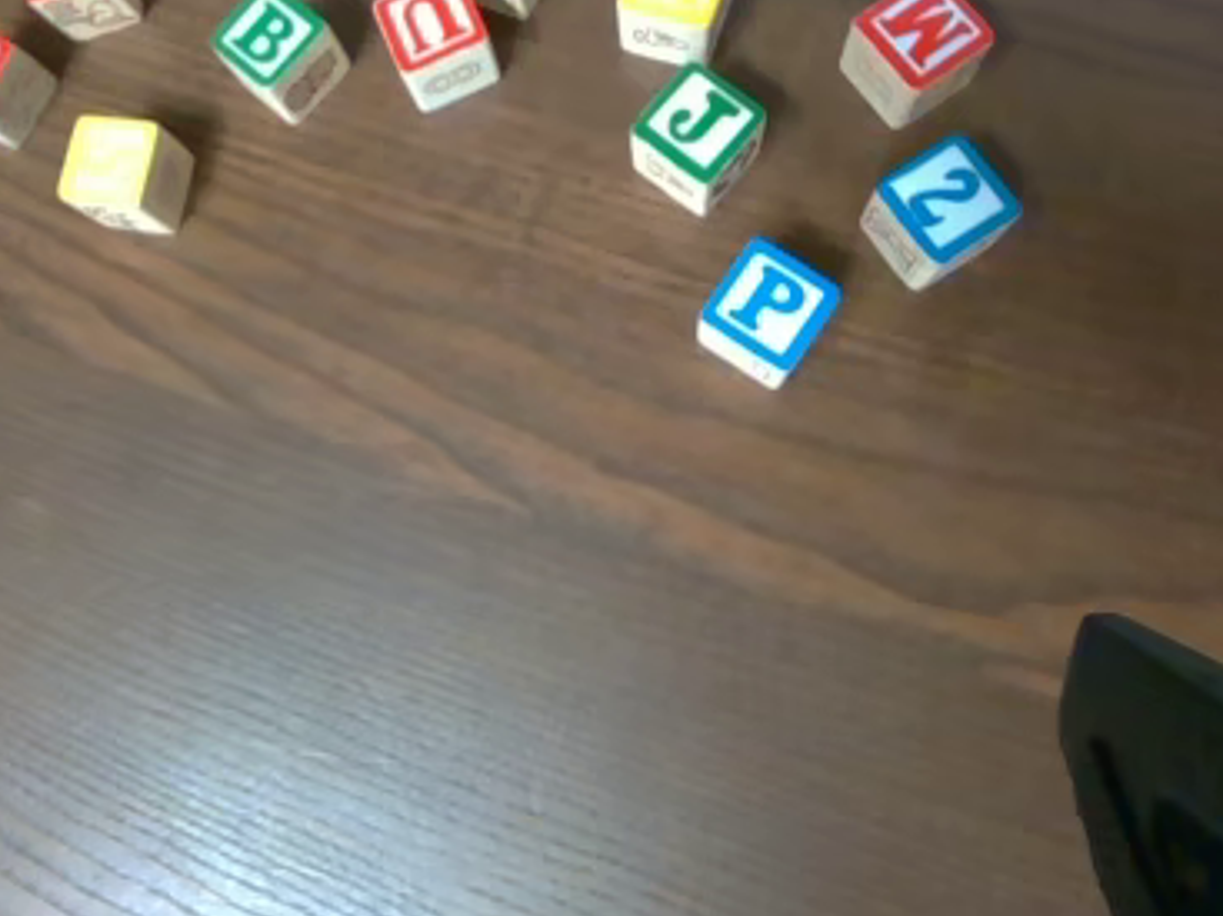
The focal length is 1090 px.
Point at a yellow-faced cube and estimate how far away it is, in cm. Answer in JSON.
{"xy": [131, 164], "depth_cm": 35.3}
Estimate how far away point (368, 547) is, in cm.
34.5
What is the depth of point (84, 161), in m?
0.36
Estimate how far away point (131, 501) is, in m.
0.36
